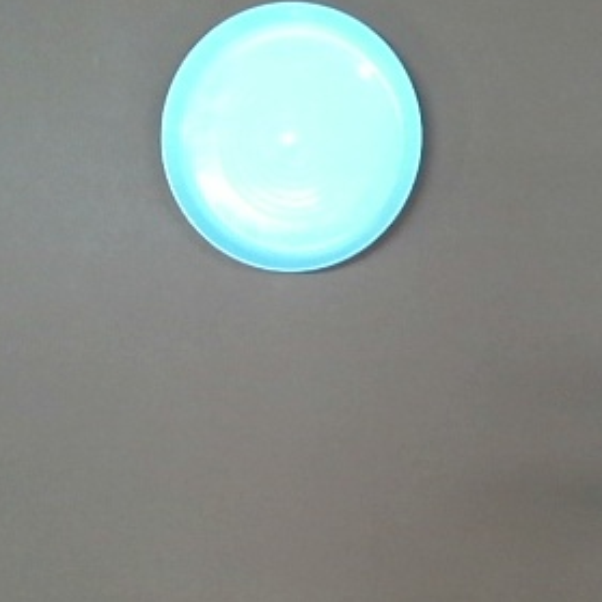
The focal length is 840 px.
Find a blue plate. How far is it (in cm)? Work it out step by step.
Location: (290, 111)
Opposite edges: (292, 3), (292, 270)
Size in pixels = 270 - 3 = 267 px
Actual size ~ 18.5 cm
Depth = focal length * actual size / size in pixels = 840 * 18.5 / 267 = 58.2 cm
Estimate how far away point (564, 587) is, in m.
0.634
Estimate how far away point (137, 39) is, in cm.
60.0
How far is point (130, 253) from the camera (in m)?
0.622
